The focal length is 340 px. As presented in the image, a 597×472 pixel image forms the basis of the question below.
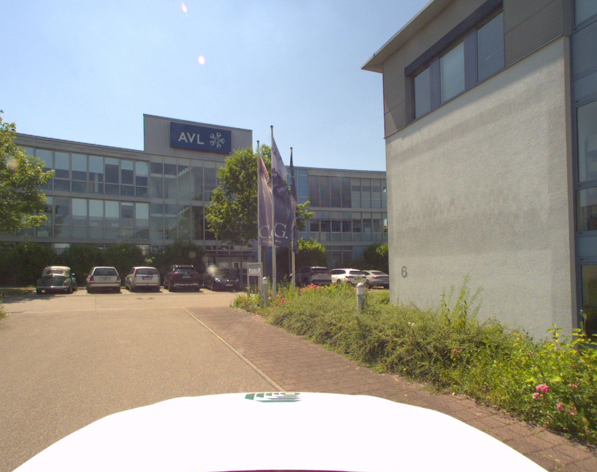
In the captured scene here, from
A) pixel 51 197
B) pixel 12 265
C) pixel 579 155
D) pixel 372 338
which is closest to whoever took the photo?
pixel 372 338

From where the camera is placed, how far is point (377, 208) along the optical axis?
3796 centimetres

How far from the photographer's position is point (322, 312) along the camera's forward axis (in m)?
7.68

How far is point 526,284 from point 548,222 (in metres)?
1.44

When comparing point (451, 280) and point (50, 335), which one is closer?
point (50, 335)

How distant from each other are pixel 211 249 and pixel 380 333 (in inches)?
1166

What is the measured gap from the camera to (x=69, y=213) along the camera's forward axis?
25.4 m

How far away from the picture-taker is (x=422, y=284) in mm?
11232

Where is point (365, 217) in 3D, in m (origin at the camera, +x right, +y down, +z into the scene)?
(7.27, -1.91, 38.97)

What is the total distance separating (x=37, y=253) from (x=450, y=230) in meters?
23.9

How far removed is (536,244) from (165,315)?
32.7ft

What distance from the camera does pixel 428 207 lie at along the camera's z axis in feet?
36.5

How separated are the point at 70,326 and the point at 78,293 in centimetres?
1199

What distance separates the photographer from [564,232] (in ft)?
25.2

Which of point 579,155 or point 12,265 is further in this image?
point 12,265

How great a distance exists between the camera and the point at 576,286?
7518 mm

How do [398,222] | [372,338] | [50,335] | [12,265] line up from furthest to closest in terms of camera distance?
1. [12,265]
2. [398,222]
3. [50,335]
4. [372,338]

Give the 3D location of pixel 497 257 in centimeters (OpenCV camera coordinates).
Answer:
(492, 56, 900)

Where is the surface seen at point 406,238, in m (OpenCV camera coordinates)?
(3.61, 0.14, 11.97)

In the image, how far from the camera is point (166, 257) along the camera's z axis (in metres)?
25.7

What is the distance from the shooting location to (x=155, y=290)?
20.6 m

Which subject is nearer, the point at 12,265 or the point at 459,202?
the point at 459,202

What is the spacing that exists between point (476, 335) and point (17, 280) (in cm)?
2953
